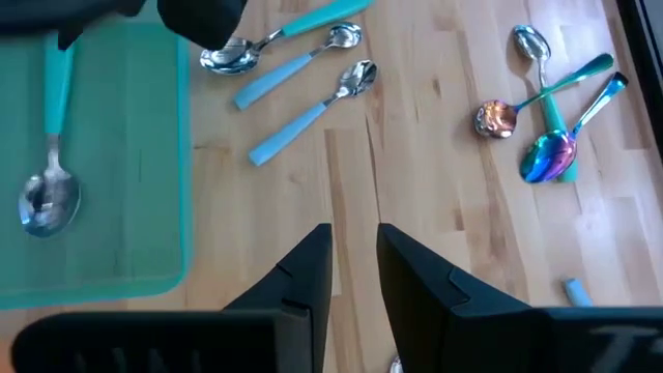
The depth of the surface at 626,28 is 43 centimeters.
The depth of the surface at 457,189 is 34 centimeters.
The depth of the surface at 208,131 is 31 centimeters.
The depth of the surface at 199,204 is 29 centimeters.
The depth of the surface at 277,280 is 7 centimeters.
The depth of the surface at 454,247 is 33 centimeters.
